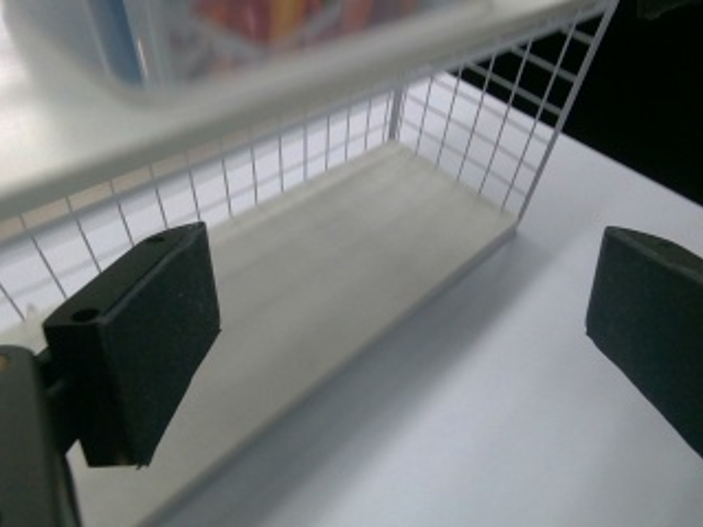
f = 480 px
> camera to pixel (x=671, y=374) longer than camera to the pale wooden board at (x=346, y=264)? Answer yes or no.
No
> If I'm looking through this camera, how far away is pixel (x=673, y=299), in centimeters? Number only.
8.0
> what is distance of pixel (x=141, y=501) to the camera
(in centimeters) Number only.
23.8
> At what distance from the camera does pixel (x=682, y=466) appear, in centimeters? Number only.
28.3
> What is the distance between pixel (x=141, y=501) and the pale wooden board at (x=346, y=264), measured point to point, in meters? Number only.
0.193
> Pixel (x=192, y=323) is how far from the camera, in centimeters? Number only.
9.4
